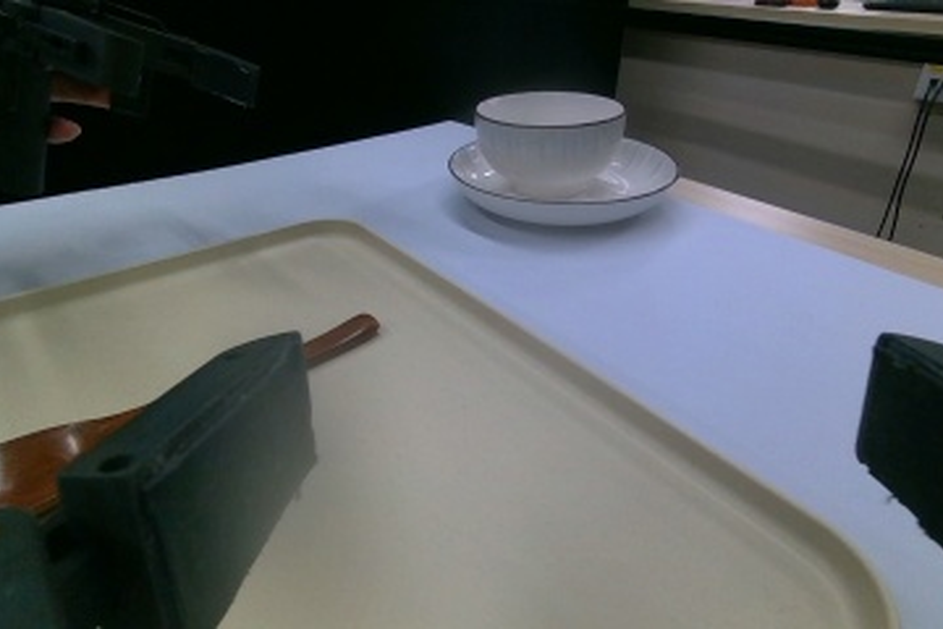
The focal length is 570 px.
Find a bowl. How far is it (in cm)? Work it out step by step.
Pixel: (548, 132)
Endpoints: (478, 145), (616, 145)
Size in the image = 616 − 478 = 138 px
True size ≈ 10.1 cm
Depth = focal length × true size ÷ size in the image = 570 × 10.1 ÷ 138 = 41.7 cm
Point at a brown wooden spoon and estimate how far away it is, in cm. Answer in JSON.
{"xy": [22, 462], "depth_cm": 20.2}
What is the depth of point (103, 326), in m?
0.299
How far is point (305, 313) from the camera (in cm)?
31.2
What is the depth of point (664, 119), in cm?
160.7
